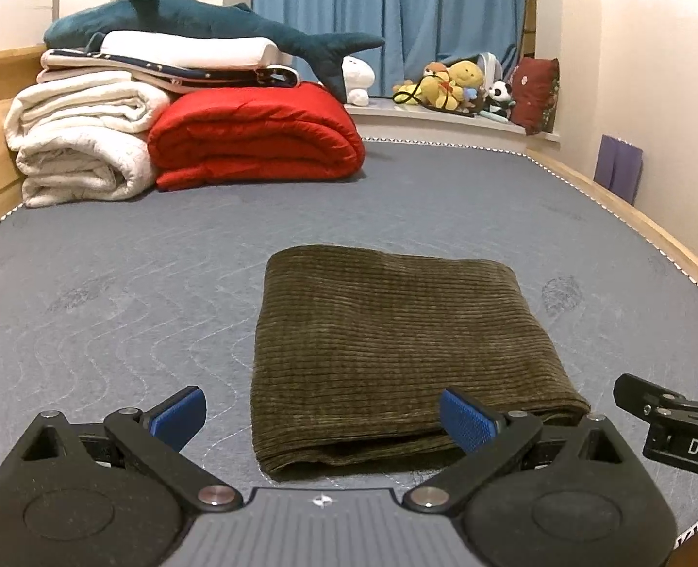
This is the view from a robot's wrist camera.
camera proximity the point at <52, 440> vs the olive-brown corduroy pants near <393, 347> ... point at <52, 440>
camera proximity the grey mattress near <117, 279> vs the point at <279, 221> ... grey mattress near <117, 279>
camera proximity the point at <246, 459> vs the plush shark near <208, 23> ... point at <246, 459>
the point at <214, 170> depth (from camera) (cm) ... 89.2
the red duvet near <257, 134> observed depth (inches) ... 32.8
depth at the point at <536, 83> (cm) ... 125.2
